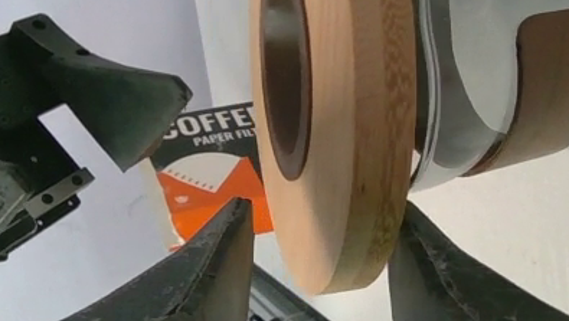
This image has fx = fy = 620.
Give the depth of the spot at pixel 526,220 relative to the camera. 0.306 m
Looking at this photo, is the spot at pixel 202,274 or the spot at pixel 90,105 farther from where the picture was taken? the spot at pixel 90,105
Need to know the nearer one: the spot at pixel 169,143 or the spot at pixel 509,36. the spot at pixel 509,36
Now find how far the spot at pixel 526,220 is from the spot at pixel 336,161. 0.216 m
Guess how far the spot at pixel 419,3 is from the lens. 0.132 m
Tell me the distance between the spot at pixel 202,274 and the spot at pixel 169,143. 0.493 m
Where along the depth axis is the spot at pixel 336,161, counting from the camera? 0.123 m
